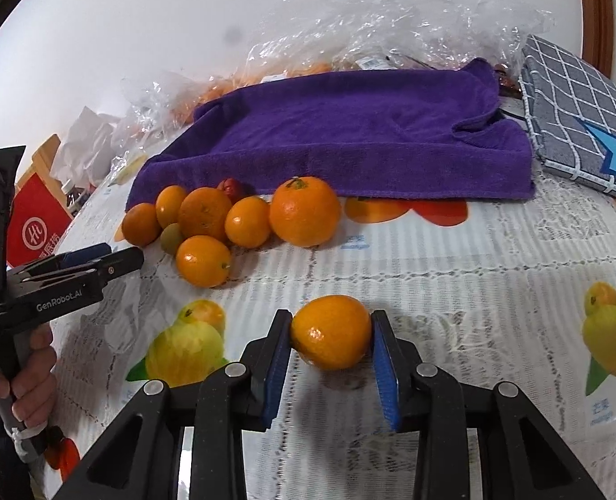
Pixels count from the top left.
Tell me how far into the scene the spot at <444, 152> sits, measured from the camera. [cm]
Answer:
15
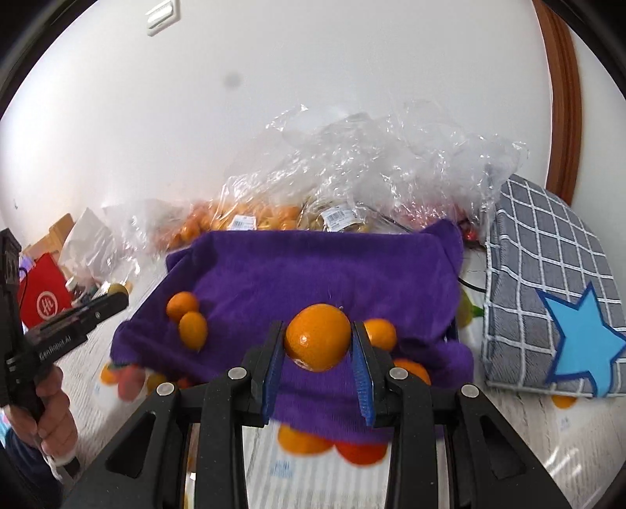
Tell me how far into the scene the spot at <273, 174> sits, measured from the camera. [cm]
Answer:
38
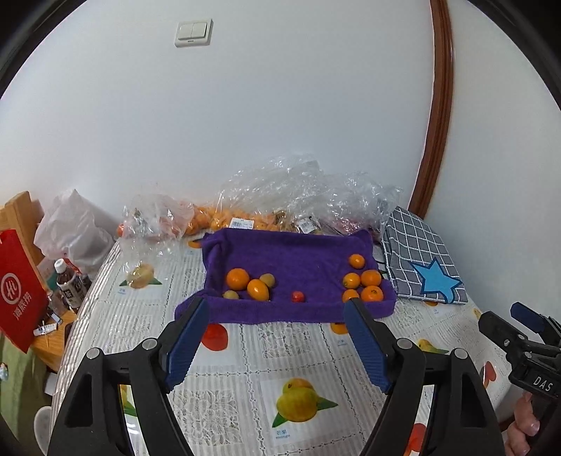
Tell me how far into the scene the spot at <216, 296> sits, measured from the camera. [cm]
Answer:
32
